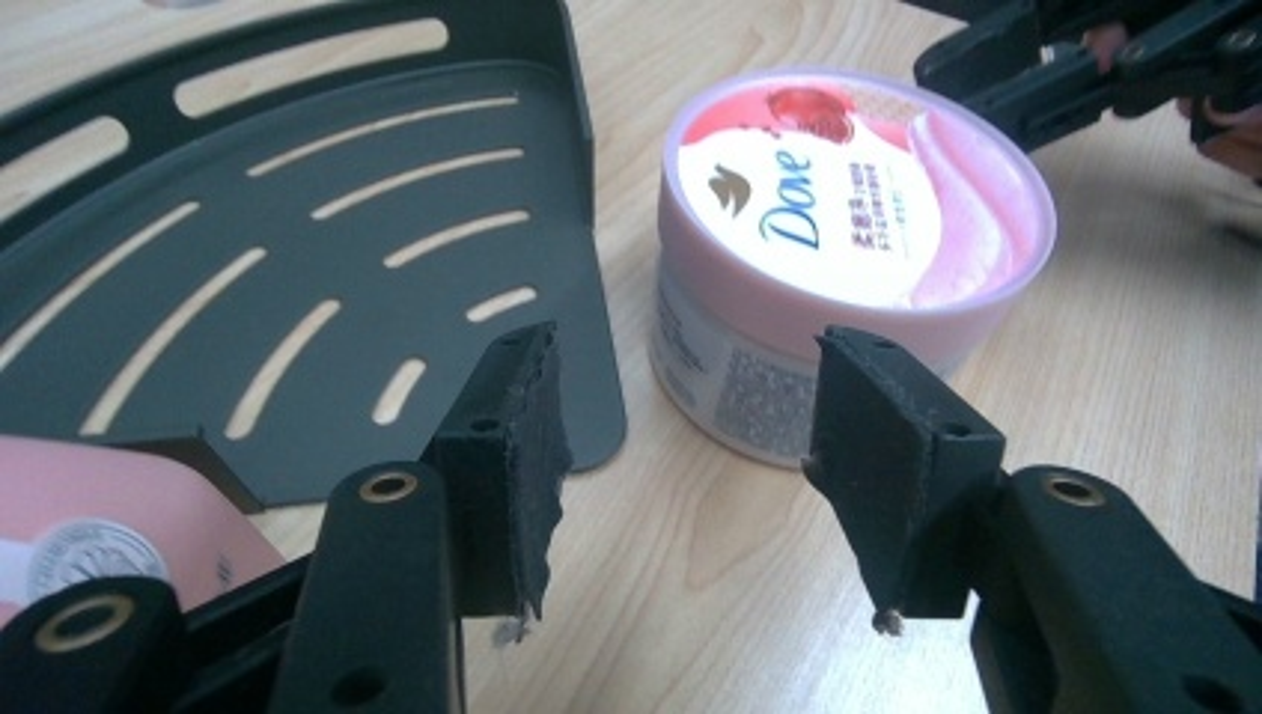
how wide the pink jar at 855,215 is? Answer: About 11.3 cm.
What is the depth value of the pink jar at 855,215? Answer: About 15.0 cm.
